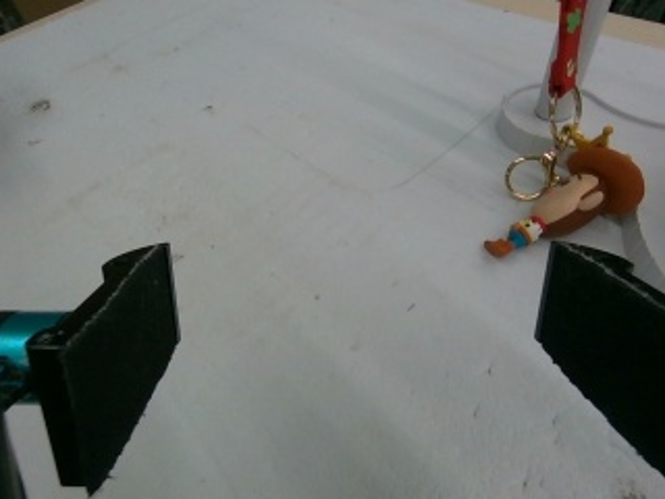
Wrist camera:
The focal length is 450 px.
Point [82, 30] closer than the red strap @ [568, 40]?
A. Yes B. No
-> B.
Could you estimate how far the doll @ [580, 196] is from the camera?
A. 4.5 cm B. 2.1 cm C. 9.8 cm D. 21.1 cm
-> D.
Please verify whether the lens is less than 10 cm from point [262, 215].
A. No B. Yes
-> A.
Tell me the distance between the camera and point [456, 304].
A. 11.8 cm B. 35.7 cm C. 6.8 cm D. 20.6 cm
-> D.
Please identify which of point [377, 250] and point [356, 98] is nearest the camera.
A. point [377, 250] B. point [356, 98]
-> A.
